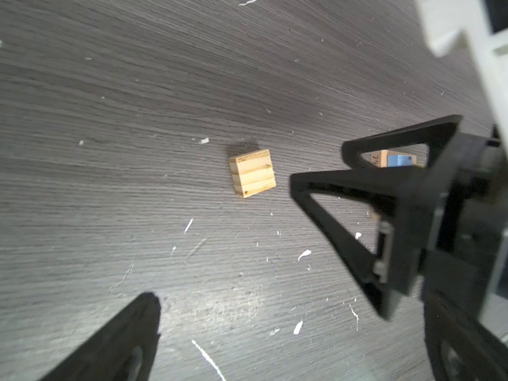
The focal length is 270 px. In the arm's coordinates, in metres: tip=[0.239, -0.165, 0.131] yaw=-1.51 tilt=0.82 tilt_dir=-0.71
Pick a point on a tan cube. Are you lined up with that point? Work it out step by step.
Tan cube: at (250, 167)
Spot straight below the gripper: (180, 243)
Error right in the image: about 0.045 m
Error up in the image: about 0.050 m
Image right, in the arm's axes = (cos(yaw), sin(yaw)) = (cos(-1.51), sin(-1.51)) = (0.061, -0.998)
Image up, in the arm's axes = (-sin(yaw), cos(yaw)) = (0.998, 0.061)
Move = error right * image right + error up * image up = 0.045 * (0.061, -0.998) + 0.050 * (0.998, 0.061) = (0.053, -0.042) m
Target = tip + move = (0.239, -0.165) + (0.053, -0.042) = (0.292, -0.207) m
Distance to move = sqrt(0.053^2 + (-0.042)^2) = 0.068 m
Lined up (within 0.02 m)? 0.068 >= 0.02, so no
